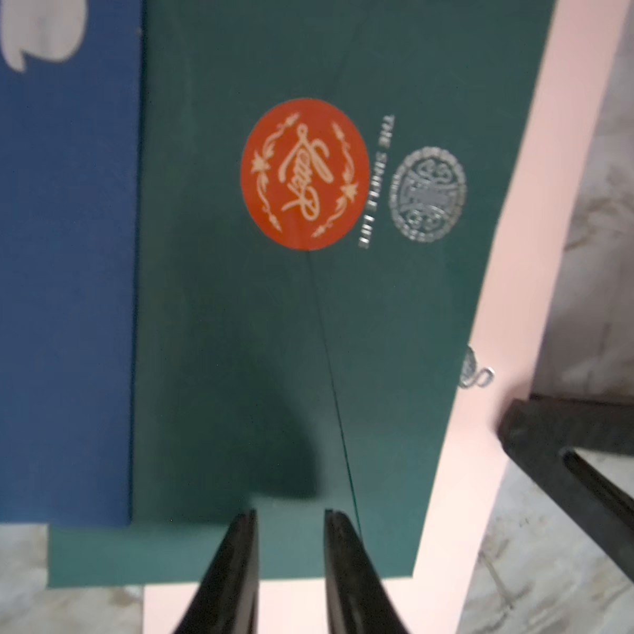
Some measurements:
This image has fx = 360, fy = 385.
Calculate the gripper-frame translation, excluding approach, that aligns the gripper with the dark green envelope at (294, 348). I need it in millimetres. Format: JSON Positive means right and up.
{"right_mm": 0, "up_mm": 40}
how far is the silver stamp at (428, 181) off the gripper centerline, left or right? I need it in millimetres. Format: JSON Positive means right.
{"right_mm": 35}
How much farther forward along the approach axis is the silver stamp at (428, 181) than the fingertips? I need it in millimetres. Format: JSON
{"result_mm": 36}
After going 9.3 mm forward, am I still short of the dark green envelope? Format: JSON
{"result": true}
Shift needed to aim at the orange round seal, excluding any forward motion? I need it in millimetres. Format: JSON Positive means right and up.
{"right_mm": 3, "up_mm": 81}
